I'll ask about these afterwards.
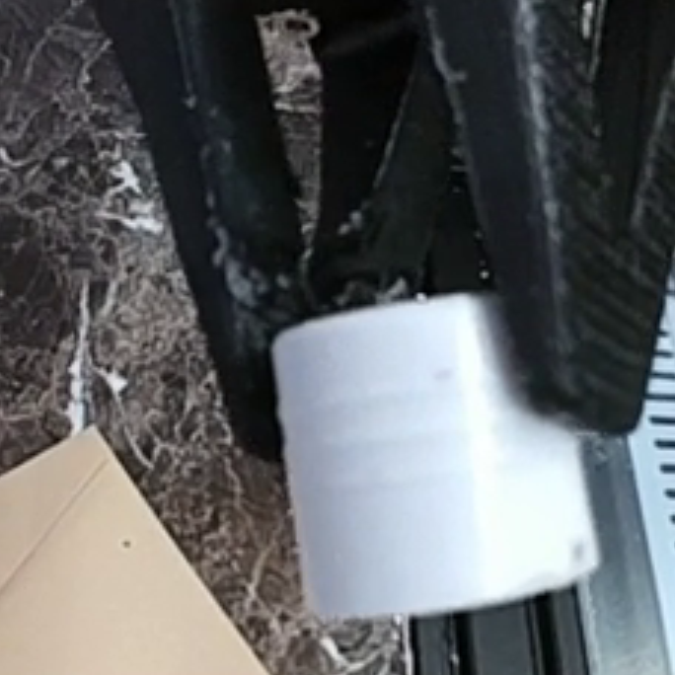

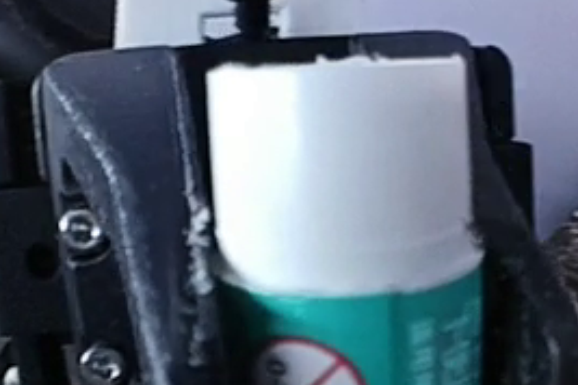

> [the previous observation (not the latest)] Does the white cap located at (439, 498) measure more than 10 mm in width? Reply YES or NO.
YES
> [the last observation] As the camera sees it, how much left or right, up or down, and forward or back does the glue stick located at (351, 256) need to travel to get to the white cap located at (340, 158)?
1 mm left, 7 mm up, 1 mm back
